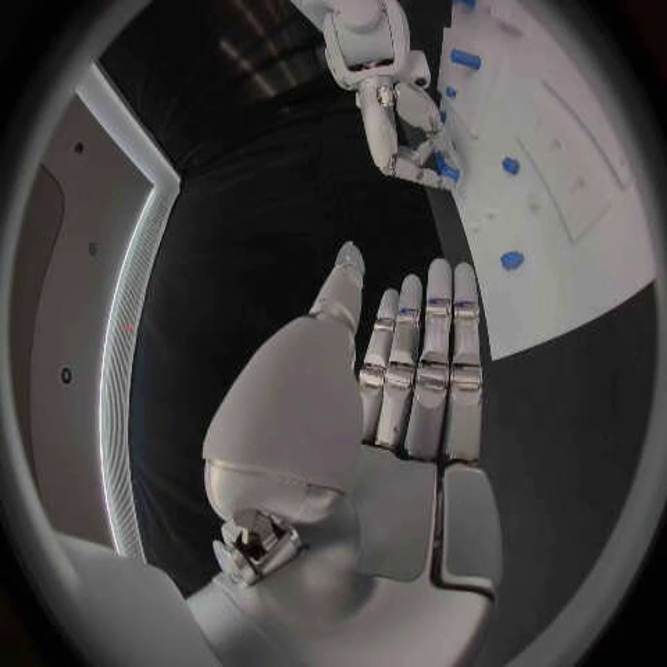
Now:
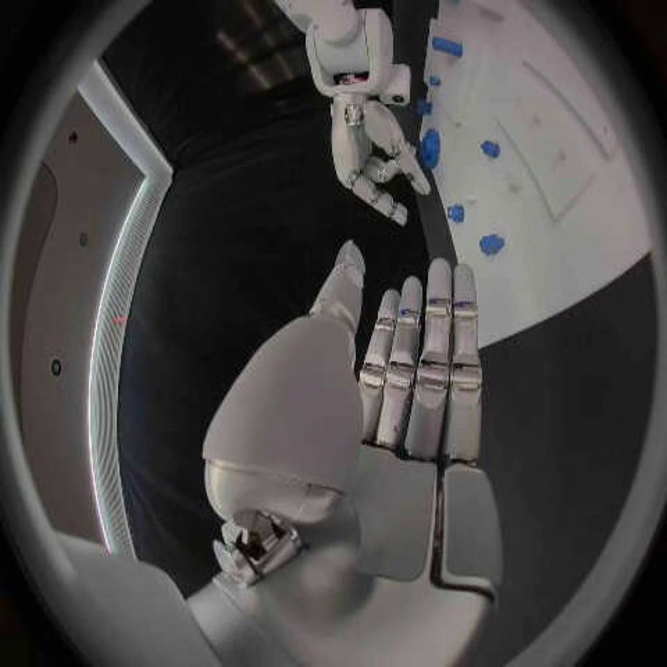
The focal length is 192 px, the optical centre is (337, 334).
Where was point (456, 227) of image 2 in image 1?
[475, 240]
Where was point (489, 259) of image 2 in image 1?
[509, 274]
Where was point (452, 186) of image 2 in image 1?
[470, 200]
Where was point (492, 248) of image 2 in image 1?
[512, 263]
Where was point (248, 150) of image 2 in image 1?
[256, 158]
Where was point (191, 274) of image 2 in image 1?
[201, 282]
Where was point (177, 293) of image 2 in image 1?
[188, 301]
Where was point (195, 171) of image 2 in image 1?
[203, 179]
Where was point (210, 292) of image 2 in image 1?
[222, 300]
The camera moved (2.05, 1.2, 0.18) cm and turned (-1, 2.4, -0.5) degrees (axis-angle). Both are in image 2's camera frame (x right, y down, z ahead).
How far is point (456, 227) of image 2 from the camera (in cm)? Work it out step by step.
In image 1: (475, 240)
Lens distortion: too large to triangulate
Estimated depth ≈ 23.3 cm
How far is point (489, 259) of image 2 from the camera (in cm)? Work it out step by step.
In image 1: (509, 274)
Lens distortion: too large to triangulate
Estimated depth ≈ 17.4 cm
